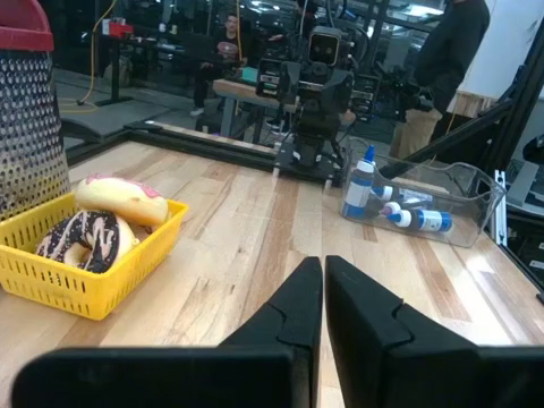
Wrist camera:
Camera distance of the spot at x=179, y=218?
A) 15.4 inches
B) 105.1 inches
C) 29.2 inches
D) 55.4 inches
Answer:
A
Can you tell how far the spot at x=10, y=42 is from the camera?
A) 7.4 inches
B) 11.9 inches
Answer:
B
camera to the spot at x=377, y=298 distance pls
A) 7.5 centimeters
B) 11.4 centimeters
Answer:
A
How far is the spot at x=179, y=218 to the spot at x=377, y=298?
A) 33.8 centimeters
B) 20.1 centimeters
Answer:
A
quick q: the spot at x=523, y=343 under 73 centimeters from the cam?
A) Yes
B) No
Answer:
A
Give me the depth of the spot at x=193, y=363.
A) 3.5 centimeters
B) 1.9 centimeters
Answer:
A
